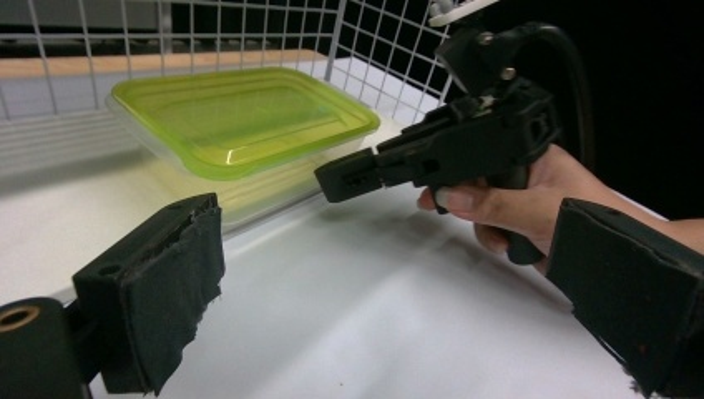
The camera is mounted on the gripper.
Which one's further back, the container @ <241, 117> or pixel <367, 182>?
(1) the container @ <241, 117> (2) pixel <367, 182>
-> 1
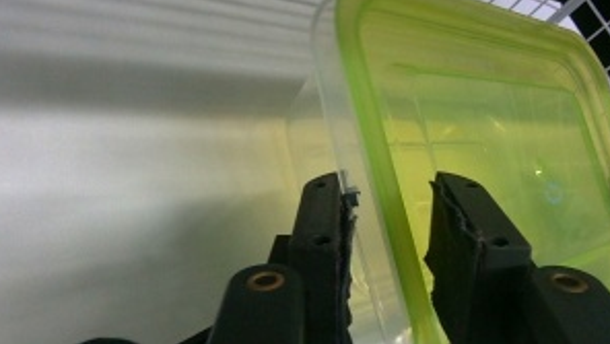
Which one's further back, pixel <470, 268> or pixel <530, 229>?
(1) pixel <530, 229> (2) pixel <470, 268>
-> 1
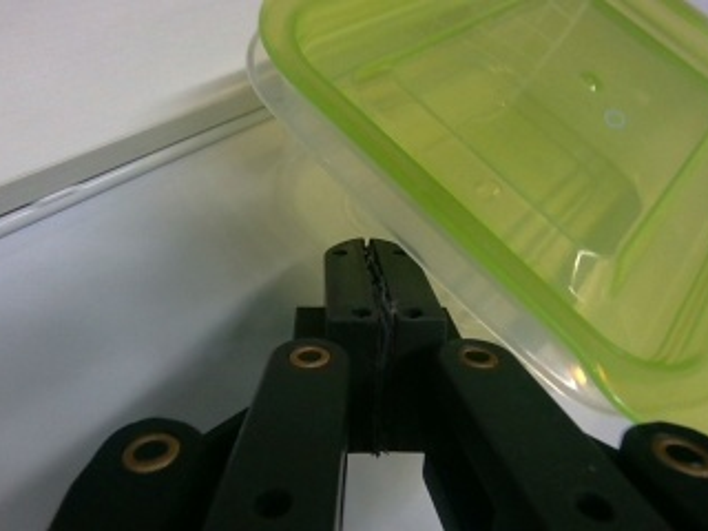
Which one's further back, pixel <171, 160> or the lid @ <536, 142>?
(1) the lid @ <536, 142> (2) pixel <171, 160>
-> 1
